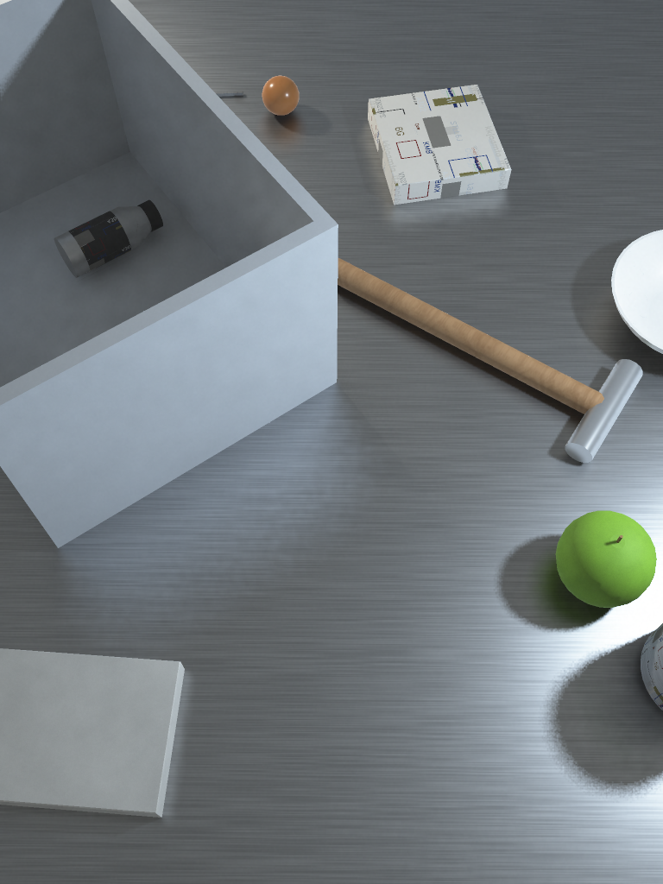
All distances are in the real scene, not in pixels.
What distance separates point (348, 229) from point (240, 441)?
0.281m

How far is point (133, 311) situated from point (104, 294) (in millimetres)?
38

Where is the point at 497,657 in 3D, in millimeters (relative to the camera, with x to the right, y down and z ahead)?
(137, 178, 739)

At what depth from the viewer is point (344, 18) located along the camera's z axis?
44.64 inches

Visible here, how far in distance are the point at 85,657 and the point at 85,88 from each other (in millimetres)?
576

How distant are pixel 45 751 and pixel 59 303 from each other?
0.446 m

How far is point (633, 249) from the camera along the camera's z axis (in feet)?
2.959

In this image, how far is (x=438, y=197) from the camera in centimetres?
98.2

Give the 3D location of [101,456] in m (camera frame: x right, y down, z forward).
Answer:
(-0.185, 0.011, 0.718)

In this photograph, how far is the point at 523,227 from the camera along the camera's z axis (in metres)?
0.965

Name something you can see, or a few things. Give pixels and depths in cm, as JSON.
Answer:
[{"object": "box", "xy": [438, 144], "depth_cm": 98.4}, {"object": "ball", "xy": [280, 95], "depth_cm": 101.4}]

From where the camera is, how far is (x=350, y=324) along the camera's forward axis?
0.903m

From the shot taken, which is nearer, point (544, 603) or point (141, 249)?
point (544, 603)

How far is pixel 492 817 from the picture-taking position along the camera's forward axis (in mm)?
680

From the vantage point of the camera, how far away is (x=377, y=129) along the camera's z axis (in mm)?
998

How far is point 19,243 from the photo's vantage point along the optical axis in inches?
37.44

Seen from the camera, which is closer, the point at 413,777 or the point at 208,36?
the point at 413,777

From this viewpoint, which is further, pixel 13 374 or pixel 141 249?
pixel 141 249
